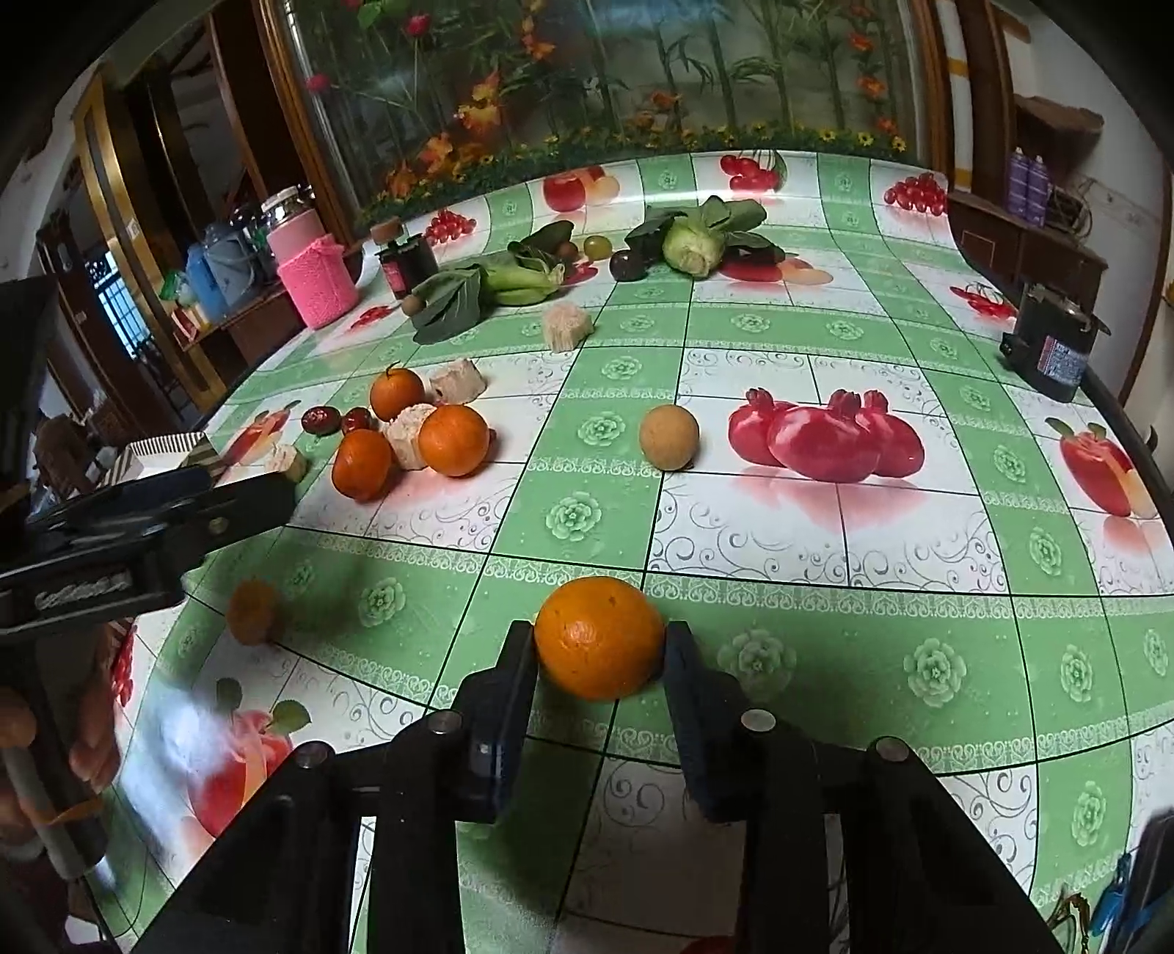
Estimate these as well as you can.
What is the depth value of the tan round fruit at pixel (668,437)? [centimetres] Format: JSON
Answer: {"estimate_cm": 16.1}
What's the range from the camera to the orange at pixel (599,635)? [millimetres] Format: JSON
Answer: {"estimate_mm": 107}
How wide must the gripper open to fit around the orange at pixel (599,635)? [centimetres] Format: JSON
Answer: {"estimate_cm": 3.3}
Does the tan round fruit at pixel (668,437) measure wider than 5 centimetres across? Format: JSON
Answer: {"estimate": false}
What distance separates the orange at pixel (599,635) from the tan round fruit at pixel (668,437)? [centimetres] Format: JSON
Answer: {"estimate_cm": 8.3}
